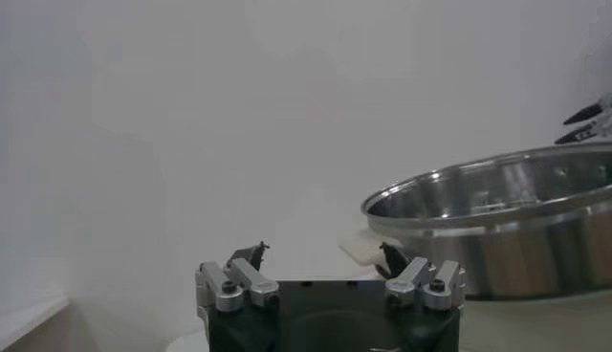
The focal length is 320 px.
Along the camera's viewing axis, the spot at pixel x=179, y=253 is 69 cm out.
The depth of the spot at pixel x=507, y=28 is 73 cm.
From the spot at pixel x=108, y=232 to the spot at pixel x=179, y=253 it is 15 cm.
